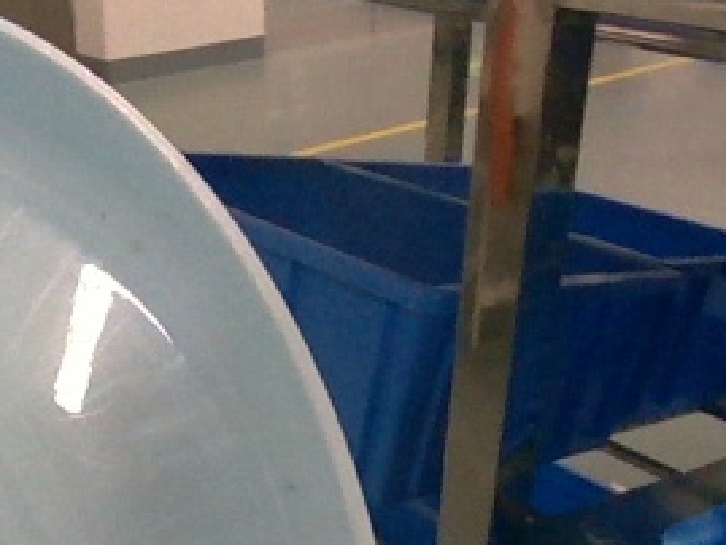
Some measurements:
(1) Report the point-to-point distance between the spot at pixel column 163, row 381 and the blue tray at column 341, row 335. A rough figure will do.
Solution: 69 cm
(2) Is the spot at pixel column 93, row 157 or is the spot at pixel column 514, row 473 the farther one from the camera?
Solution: The spot at pixel column 514, row 473
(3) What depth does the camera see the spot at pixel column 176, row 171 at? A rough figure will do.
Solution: 10 cm
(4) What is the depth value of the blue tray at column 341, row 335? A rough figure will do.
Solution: 80 cm
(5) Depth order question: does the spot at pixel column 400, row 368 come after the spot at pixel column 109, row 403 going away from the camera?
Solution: Yes
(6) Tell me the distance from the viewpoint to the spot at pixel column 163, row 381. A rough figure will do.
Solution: 11 cm
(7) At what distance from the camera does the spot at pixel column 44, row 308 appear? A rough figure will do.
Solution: 12 cm
